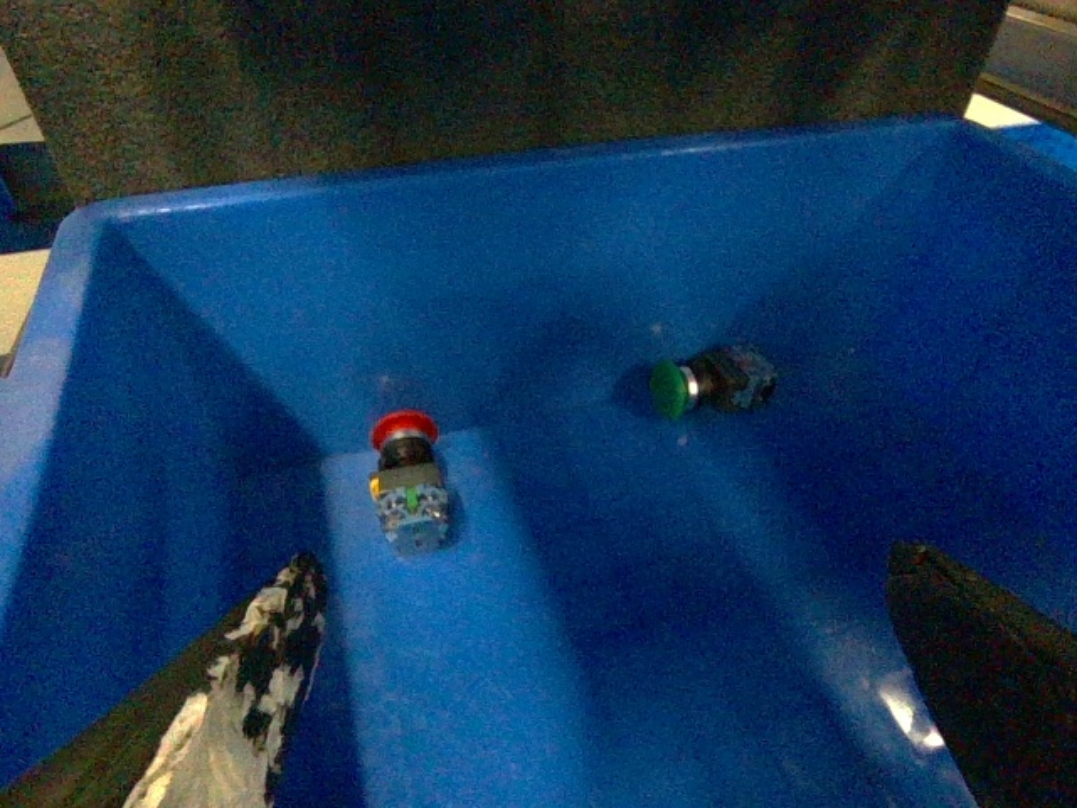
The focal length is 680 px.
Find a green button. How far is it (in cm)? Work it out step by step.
Location: (670, 396)
Endpoints: (664, 363), (675, 417)
Size in pixels = sqrt((675 - 664)^2 + (417 - 363)^2) = 55 px
Physical size: about 3.5 cm
Distance from the camera = focal length * physical size / size in pixels = 680 * 3.5 / 55 = 43.3 cm
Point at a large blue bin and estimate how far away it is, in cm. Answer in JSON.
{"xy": [648, 623], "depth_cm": 33.6}
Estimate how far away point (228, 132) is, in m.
0.29
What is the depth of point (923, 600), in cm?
9.5
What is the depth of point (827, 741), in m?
0.30
